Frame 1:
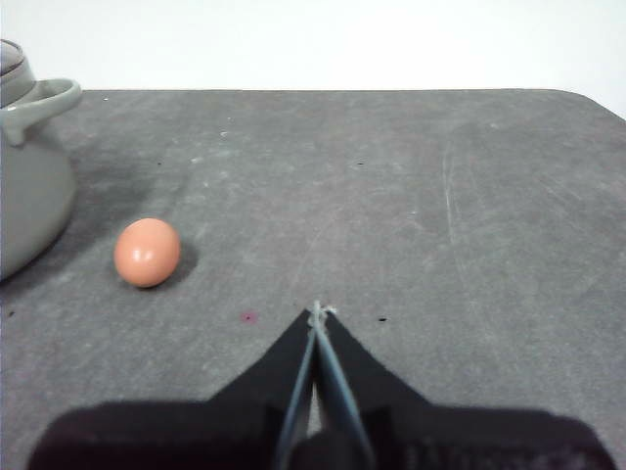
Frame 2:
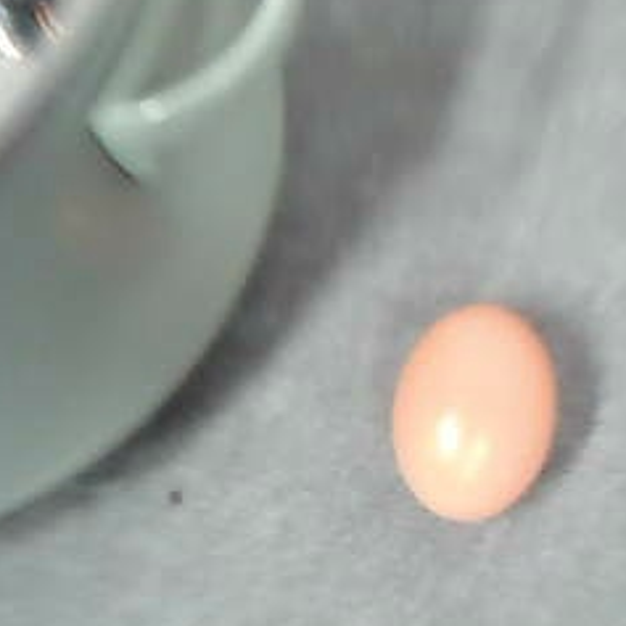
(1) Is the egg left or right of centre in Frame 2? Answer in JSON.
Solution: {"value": "right"}
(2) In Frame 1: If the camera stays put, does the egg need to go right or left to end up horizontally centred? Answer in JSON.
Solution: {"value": "right"}
